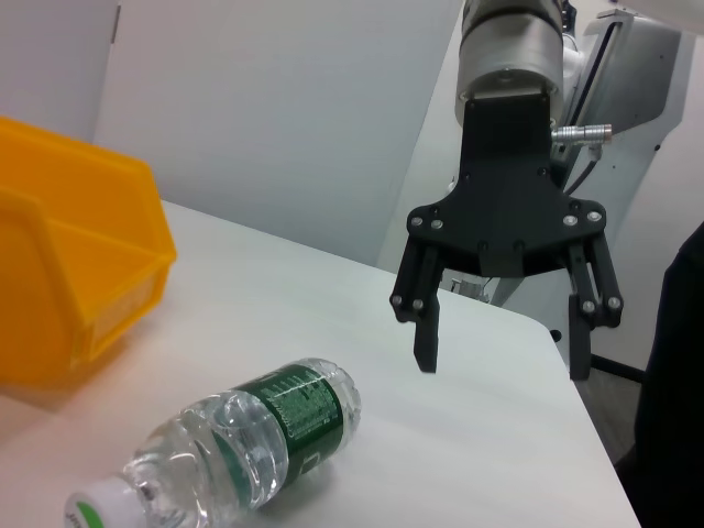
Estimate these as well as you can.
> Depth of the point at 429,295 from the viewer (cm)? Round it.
33 centimetres.
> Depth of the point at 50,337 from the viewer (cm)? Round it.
37 centimetres.
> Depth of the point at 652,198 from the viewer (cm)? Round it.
260 centimetres.
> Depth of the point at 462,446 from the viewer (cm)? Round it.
48 centimetres.
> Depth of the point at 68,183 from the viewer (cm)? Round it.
48 centimetres.
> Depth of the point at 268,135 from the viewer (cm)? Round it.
86 centimetres.
